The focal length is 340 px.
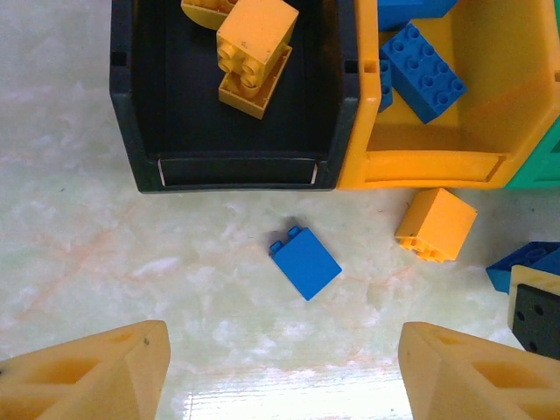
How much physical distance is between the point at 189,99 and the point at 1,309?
179 millimetres

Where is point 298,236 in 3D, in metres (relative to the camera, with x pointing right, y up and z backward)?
(0.012, -0.018, -0.228)

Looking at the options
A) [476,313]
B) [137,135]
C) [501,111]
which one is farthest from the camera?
[476,313]

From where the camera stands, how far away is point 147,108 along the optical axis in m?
0.185

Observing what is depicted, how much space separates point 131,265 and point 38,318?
64 mm

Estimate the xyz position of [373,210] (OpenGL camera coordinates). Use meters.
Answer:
(0.069, -0.001, -0.253)

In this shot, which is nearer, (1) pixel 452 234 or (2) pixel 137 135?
(2) pixel 137 135

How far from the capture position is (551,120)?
198mm

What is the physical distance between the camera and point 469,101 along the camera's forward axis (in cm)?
25.4

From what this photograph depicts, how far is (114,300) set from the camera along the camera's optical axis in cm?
22.3

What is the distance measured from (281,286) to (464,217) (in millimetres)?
132

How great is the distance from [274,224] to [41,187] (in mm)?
154

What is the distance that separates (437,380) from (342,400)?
19.3 cm

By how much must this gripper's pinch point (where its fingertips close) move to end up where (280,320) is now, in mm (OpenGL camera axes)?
(-1, -47, -142)

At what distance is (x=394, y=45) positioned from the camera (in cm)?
23.8

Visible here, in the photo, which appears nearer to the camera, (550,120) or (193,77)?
(550,120)

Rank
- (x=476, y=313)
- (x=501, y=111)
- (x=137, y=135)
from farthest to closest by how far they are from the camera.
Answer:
(x=476, y=313) > (x=501, y=111) > (x=137, y=135)

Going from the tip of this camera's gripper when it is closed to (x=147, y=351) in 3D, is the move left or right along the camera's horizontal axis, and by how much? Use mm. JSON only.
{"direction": "left", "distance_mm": 32}

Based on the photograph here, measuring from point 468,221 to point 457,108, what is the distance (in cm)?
9.5

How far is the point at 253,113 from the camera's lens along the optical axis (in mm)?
230

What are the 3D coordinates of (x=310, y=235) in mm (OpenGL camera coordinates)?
(20, -17, -229)

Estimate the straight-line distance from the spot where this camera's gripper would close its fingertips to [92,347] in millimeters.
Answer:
47

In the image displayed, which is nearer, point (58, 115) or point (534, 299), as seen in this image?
point (534, 299)

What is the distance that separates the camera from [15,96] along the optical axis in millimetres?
223

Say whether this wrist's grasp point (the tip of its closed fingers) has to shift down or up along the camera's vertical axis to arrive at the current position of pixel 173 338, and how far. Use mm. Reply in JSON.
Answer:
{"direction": "down", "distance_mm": 55}

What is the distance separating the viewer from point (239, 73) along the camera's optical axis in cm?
21.2

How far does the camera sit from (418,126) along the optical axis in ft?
0.853
